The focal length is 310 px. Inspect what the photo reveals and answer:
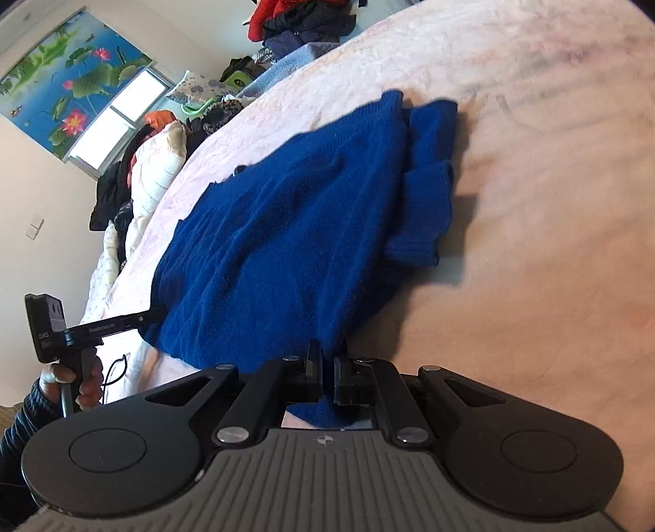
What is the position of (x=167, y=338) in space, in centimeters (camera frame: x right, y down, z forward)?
(-18.4, 8.2, 31.1)

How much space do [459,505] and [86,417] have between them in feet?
0.256

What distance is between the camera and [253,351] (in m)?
0.189

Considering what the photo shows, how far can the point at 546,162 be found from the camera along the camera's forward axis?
0.128 m

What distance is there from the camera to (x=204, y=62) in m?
2.379

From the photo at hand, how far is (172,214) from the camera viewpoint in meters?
0.640

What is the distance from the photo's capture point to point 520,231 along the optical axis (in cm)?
12.6

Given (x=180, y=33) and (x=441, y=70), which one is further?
(x=180, y=33)

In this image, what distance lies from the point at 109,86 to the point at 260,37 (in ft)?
4.612

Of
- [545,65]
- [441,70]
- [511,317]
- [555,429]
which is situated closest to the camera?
[555,429]

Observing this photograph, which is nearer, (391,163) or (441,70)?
(391,163)

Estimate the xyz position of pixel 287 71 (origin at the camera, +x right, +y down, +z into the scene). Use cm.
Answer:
(-12.6, -62.6, 83.7)

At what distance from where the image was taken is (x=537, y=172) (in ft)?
0.427

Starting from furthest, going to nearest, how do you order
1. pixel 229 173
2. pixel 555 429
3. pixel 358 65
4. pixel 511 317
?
pixel 229 173 > pixel 358 65 > pixel 511 317 > pixel 555 429

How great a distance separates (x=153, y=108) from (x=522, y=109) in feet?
9.433

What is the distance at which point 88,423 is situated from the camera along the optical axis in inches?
1.79

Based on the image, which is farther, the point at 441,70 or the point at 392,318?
the point at 441,70

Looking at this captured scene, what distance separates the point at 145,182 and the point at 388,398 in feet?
3.586

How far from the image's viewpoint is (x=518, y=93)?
0.161m

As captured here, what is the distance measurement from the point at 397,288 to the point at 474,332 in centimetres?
4.9

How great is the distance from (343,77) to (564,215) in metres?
0.399

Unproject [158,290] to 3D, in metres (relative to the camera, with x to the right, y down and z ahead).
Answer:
(-0.243, 0.034, 0.392)

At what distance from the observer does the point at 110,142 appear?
1.884 metres
